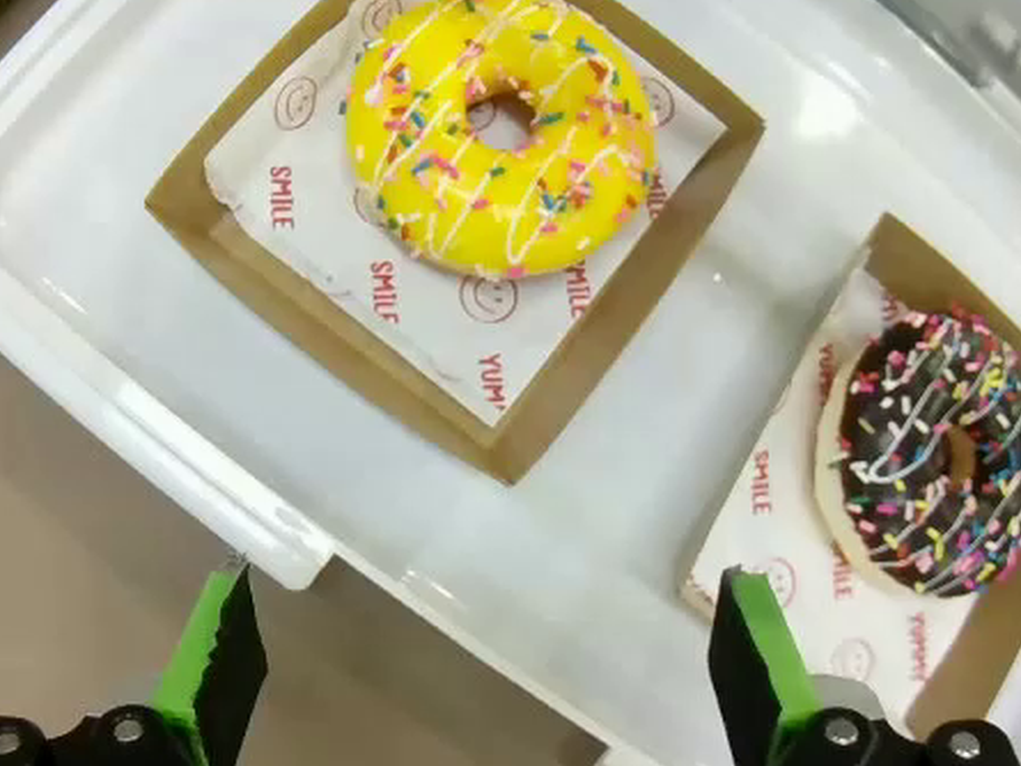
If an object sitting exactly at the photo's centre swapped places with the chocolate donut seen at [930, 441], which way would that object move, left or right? right
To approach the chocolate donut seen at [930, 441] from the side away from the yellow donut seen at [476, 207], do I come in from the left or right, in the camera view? right
